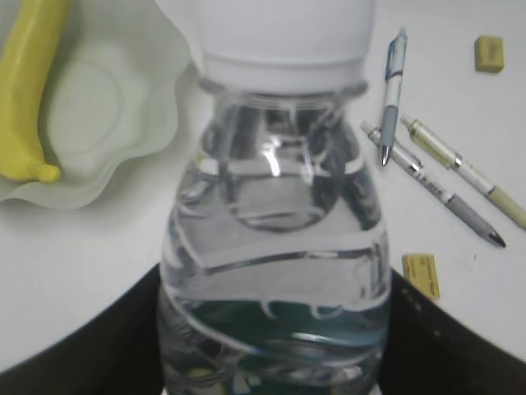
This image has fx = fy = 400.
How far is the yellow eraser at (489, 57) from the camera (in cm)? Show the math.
Physical size ≈ 3.4 cm
Edge pixels: (489, 36), (489, 72)
Apparent size = 72 - 36 = 36 px
Distance from the camera = focal length · physical size / apparent size = 400 · 3.4 / 36 = 37.8 cm
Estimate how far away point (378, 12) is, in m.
0.396
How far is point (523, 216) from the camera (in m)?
0.329
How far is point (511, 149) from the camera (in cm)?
35.5
